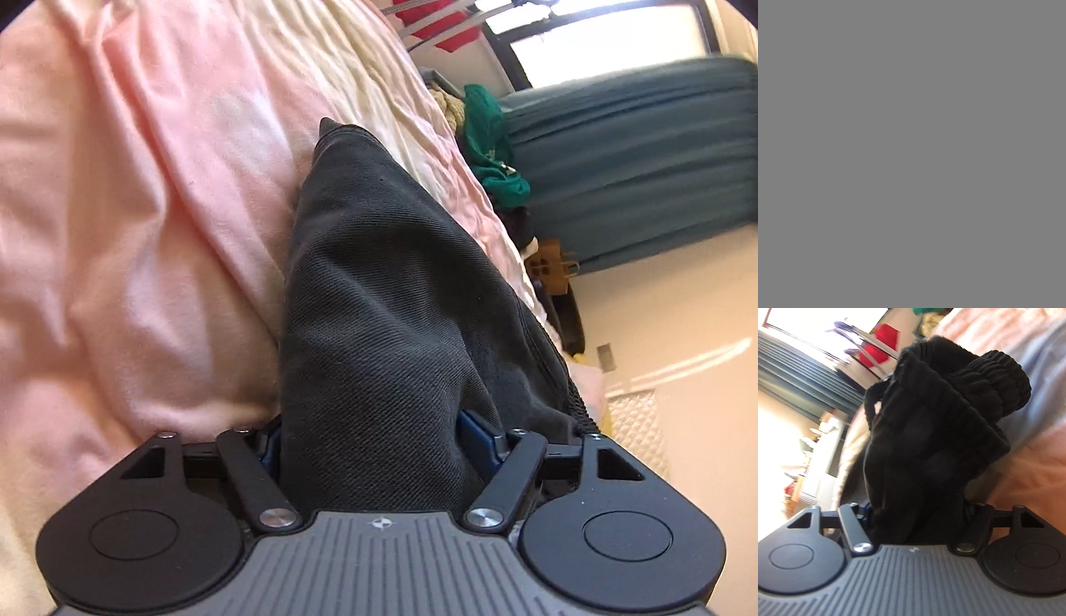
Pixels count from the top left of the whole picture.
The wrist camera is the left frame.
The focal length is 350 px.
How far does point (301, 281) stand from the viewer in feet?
0.387

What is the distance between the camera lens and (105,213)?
0.079 meters

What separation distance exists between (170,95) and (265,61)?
0.103 meters

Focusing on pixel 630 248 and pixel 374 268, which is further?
pixel 630 248

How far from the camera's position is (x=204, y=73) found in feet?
0.398

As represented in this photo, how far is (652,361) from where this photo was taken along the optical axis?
1549mm

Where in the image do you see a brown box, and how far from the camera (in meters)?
(552, 264), 1.813 meters

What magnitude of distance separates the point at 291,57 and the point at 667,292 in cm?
236.7

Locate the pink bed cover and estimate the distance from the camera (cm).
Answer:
(141,213), 8.9 cm

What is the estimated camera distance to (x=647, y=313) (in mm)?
1701

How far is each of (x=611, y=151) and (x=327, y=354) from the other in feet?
6.695

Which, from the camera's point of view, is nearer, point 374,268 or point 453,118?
point 374,268

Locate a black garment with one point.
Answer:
[379, 284]

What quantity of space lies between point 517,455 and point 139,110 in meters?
0.166

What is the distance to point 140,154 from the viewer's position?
8.6cm

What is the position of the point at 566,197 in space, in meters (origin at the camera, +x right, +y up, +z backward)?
(1.028, 0.740, -1.669)

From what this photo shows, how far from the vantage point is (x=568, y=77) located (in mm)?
1236

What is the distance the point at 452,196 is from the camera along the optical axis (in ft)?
1.542

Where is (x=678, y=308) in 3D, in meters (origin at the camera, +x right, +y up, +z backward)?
(1.800, 0.138, -1.565)

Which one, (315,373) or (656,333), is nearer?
(315,373)
